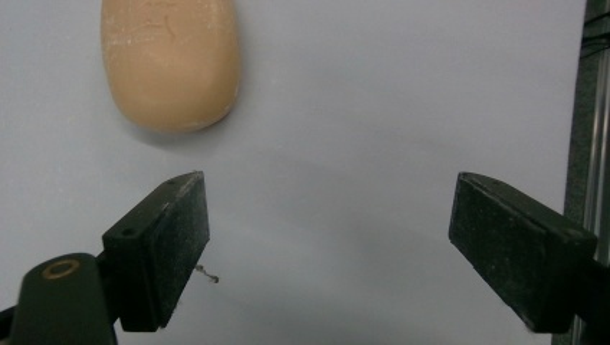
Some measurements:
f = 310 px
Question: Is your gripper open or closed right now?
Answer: It's open.

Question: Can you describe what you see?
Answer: I see my two dark gripper fingers over a plain pale surface, with a smooth, rounded tan object that looks like a bar of soap beyond them.

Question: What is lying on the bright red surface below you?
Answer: The surface isn't red but a pale whitish grey, and a smooth tan object with rounded edges is lying on it.

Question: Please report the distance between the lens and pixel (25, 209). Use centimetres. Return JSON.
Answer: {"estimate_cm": 13.3}

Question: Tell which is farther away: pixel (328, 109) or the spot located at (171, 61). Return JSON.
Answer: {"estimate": "pixel (328, 109)"}

